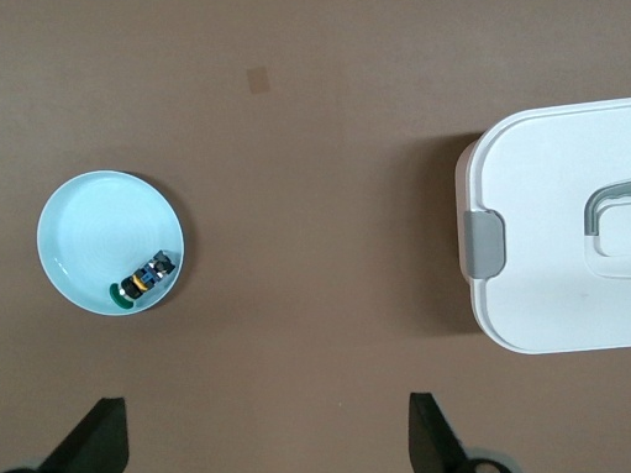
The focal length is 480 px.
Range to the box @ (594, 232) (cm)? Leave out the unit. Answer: 44.7
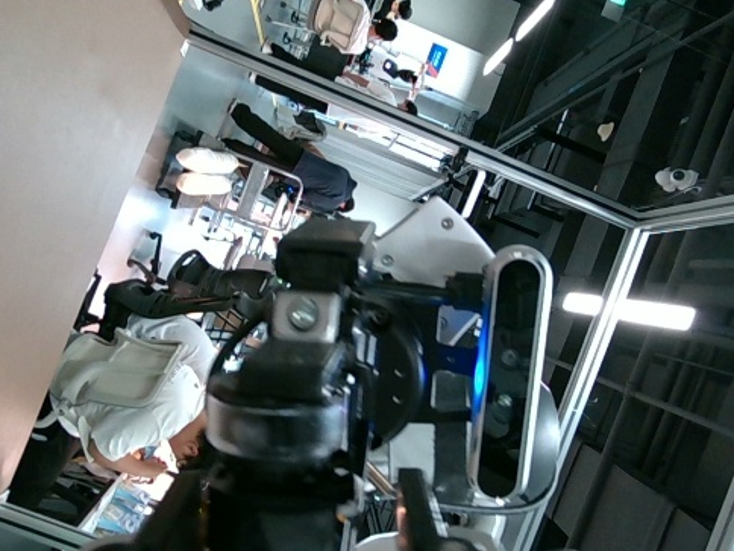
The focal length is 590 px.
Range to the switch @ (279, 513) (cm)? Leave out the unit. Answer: 15.5
